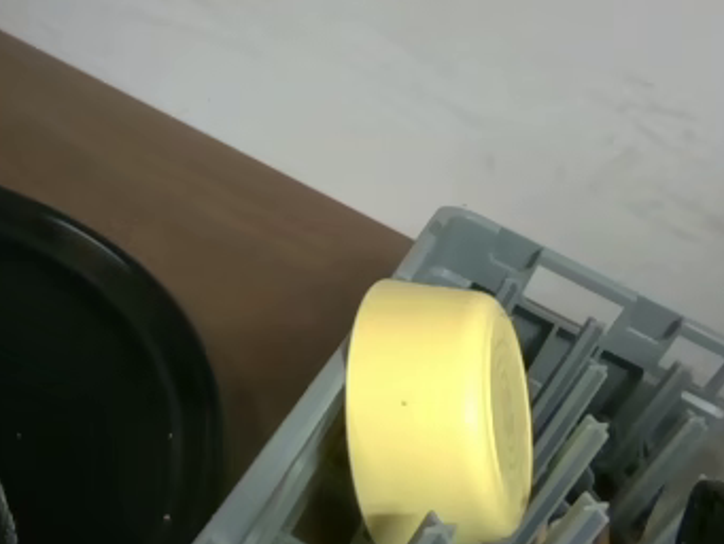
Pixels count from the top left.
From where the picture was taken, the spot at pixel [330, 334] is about 46.3 centimeters away.
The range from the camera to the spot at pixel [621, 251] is 59.9 centimeters.
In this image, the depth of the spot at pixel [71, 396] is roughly 32.6 centimeters.
